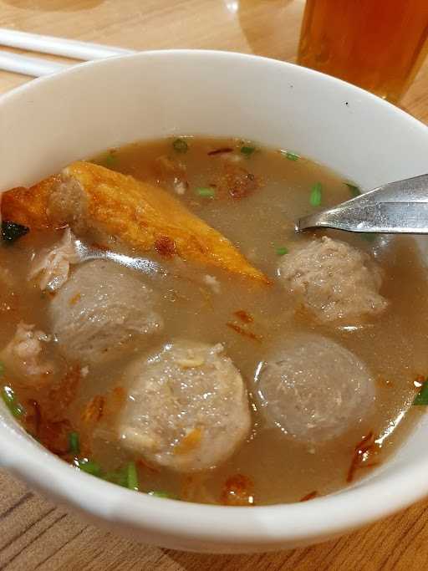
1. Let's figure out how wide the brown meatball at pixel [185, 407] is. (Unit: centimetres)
3.6 centimetres
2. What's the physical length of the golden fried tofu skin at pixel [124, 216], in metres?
0.091 metres
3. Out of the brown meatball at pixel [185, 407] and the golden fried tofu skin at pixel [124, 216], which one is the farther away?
the golden fried tofu skin
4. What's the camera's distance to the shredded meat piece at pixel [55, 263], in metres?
0.256 metres
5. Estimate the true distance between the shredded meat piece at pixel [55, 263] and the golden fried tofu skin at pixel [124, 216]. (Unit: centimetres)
2.8 centimetres
